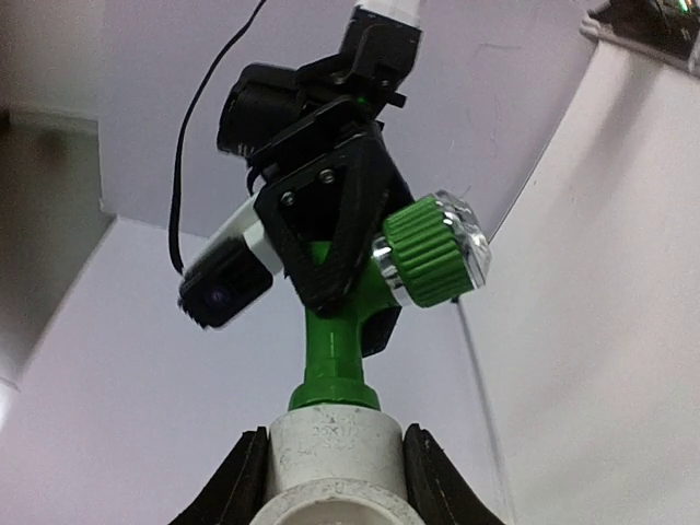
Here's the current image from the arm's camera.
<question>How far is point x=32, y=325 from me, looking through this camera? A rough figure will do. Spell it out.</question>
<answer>fifty-eight centimetres</answer>
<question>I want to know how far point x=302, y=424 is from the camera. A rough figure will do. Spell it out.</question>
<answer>eight centimetres</answer>
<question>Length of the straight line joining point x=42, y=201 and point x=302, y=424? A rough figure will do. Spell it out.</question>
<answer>one hundred twenty-five centimetres</answer>
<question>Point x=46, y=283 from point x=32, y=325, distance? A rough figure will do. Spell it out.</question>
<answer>fourteen centimetres</answer>
